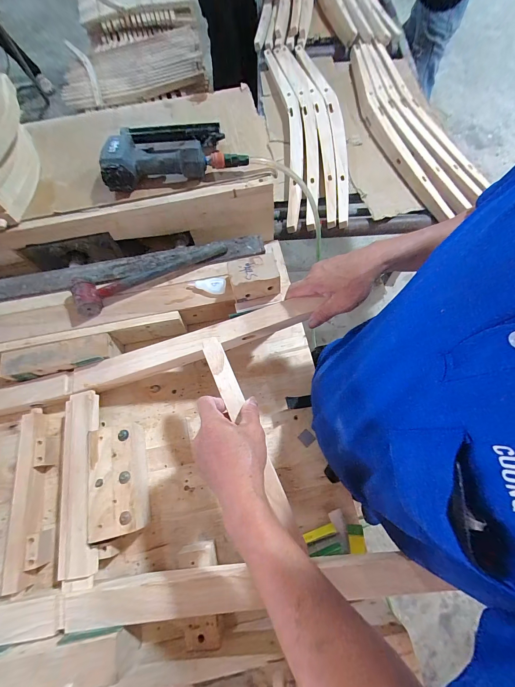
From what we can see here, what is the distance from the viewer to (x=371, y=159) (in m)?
1.01

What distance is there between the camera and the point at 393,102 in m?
1.05

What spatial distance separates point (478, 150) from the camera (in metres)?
1.95

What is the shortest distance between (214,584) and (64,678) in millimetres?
219

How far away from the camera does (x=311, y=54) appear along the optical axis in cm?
126.2

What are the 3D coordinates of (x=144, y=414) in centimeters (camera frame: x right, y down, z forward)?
(-22.9, 14.3, 57.7)

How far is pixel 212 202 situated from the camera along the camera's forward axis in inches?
23.70

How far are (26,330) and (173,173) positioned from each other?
429 mm

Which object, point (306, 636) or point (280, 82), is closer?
point (306, 636)

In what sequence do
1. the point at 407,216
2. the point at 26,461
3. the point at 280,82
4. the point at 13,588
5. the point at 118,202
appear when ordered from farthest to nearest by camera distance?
the point at 280,82 > the point at 407,216 > the point at 118,202 > the point at 26,461 > the point at 13,588

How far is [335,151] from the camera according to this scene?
96.7 centimetres

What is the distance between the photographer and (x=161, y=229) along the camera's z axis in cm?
64.3

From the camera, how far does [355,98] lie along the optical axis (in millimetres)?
1081

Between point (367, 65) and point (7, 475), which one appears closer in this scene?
point (7, 475)

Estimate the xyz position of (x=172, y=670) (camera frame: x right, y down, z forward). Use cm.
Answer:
(-11.2, 42.9, 37.4)

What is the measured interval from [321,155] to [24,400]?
3.482 feet

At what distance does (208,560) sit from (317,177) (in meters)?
1.06

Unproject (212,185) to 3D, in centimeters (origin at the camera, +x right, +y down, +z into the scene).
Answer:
(-9.3, -32.8, 59.0)

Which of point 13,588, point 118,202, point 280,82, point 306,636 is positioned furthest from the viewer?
point 280,82

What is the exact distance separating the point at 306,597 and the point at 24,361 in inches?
23.96

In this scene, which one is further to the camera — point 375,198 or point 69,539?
point 375,198

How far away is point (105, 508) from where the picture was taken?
0.46 m

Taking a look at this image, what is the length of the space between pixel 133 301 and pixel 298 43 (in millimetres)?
1434
